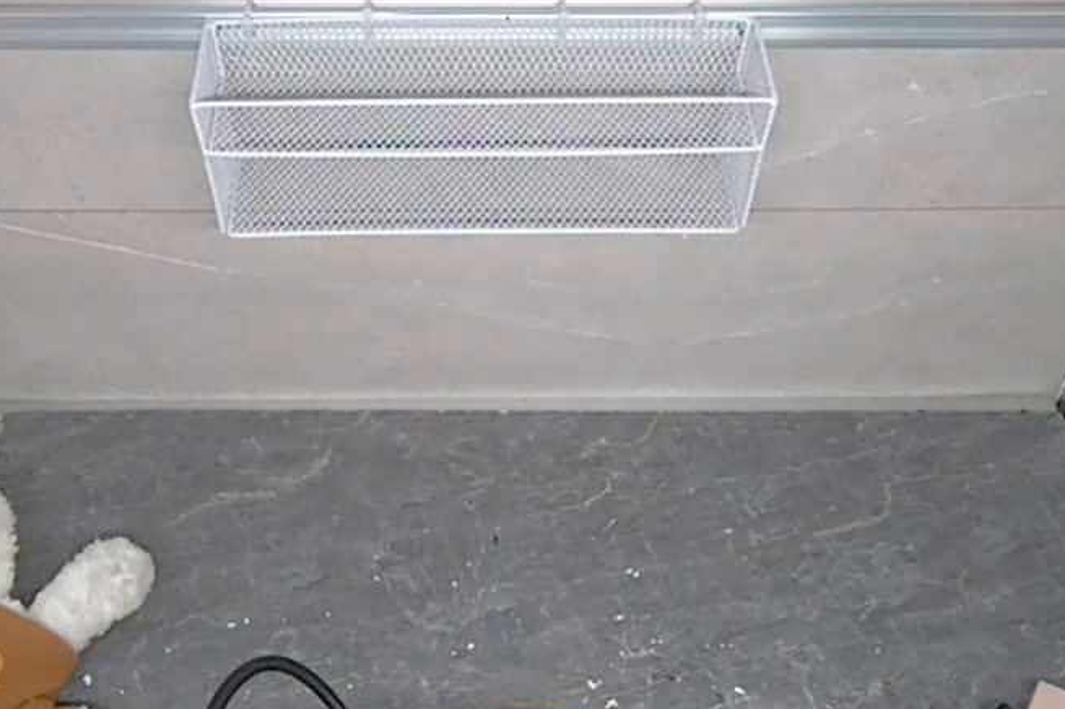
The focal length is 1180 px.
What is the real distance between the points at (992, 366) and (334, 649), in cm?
75.1
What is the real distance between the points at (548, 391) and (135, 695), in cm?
52.5
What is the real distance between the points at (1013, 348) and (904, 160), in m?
0.284
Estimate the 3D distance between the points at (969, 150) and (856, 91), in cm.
12.9
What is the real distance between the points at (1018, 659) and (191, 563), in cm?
75.1
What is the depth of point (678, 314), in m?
1.179
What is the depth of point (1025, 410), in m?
1.264
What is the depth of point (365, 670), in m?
1.033
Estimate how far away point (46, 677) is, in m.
0.978
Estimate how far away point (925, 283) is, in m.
1.147
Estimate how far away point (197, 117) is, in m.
0.867
